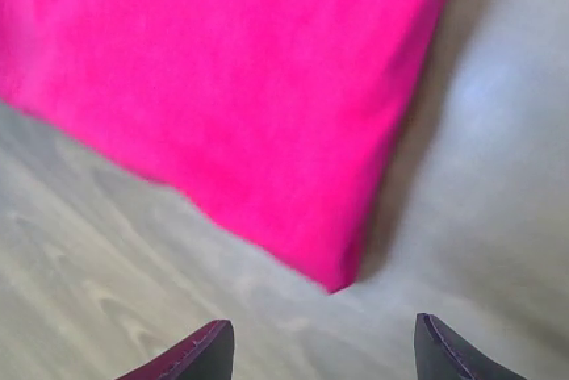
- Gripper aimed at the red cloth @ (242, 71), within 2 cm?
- Nope.
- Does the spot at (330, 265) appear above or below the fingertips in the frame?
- In the frame, the spot at (330, 265) is above the fingertips.
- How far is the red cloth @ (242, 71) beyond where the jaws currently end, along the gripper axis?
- Something like 13 cm.
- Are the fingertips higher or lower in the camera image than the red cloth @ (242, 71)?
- The fingertips are lower in the camera image.
